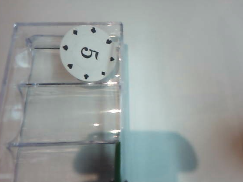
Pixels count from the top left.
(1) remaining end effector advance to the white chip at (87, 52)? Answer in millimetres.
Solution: 77 millimeters.
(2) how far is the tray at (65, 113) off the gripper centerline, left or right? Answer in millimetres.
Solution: Approximately 45 millimeters left.
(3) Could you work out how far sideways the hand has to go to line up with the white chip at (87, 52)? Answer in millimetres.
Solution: 28 millimeters left.
